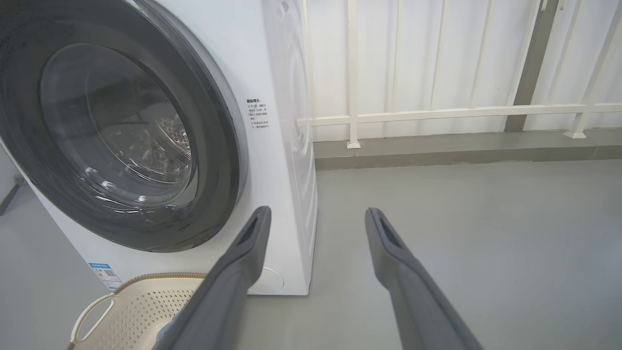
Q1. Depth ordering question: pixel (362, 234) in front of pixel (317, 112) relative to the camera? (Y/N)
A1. Y

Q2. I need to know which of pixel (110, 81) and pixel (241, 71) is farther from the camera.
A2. pixel (110, 81)

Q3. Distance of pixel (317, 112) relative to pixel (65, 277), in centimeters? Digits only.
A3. 115.0

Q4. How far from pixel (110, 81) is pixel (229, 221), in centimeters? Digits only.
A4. 32.6

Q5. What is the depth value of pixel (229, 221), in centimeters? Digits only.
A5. 48.3

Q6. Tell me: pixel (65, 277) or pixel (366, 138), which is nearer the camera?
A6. pixel (65, 277)

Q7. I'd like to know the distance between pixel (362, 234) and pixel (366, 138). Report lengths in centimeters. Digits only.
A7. 68.9

